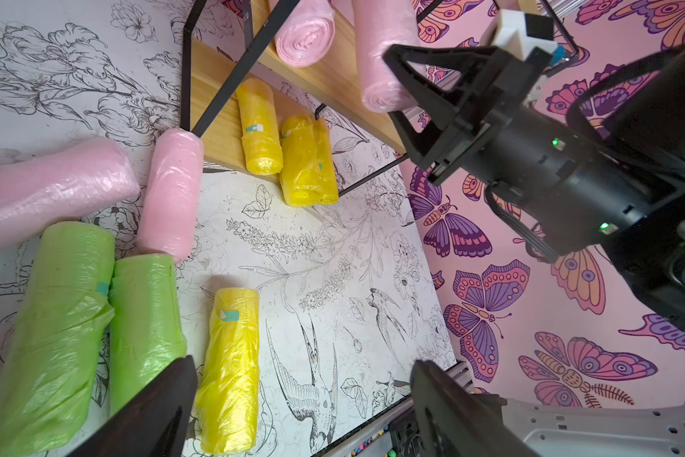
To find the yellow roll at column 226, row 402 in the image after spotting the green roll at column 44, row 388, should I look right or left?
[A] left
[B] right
[B] right
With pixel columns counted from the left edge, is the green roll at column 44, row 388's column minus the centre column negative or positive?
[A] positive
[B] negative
[B] negative
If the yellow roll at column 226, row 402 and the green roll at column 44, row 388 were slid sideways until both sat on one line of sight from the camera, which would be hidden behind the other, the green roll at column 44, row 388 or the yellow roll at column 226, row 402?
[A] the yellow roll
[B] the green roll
[A] the yellow roll
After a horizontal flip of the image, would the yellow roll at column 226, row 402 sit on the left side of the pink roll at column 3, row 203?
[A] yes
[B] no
[A] yes
